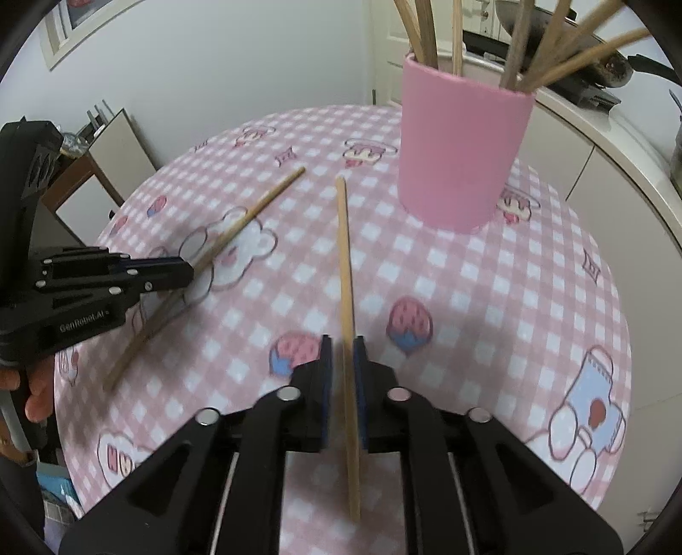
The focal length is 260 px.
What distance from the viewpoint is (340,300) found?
155 millimetres

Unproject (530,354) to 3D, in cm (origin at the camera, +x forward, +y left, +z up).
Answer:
(12.3, -11.4, -4.6)

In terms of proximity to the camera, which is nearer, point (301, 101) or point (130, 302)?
point (130, 302)

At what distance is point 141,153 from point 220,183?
1280 millimetres

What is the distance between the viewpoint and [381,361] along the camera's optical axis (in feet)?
0.439

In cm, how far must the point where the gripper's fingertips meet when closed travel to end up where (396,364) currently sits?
3.0

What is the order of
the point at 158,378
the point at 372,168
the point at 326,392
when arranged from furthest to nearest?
1. the point at 372,168
2. the point at 158,378
3. the point at 326,392

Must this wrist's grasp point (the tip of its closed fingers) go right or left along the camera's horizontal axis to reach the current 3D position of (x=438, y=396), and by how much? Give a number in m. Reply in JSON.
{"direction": "right", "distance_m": 0.050}

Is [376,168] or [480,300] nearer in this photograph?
[480,300]

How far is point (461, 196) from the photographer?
0.145 m

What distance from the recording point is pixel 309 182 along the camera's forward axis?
0.701 feet

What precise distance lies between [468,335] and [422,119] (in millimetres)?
123

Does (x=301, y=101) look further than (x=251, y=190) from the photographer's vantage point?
Yes

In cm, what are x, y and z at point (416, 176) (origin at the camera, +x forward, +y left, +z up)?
(15.6, -4.9, 6.6)

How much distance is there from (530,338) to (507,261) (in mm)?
56

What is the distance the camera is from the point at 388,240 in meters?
0.174

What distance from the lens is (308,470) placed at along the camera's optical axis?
107 mm

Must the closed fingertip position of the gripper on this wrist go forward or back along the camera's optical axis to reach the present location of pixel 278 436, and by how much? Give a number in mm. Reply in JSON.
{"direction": "back", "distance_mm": 69}

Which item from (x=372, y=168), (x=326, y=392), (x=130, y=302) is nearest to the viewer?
(x=326, y=392)

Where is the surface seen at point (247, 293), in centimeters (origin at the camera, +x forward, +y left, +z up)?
(16.3, 6.0, -1.0)

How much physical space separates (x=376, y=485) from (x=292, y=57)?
1635 millimetres

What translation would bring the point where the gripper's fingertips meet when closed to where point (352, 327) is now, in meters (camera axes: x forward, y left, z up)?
(0.015, -0.006, 0.009)

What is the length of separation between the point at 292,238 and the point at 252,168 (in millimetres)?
110

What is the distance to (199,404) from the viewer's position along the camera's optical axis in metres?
0.127

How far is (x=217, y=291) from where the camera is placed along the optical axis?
166mm

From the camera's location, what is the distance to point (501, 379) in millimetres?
119

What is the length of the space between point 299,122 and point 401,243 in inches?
8.66
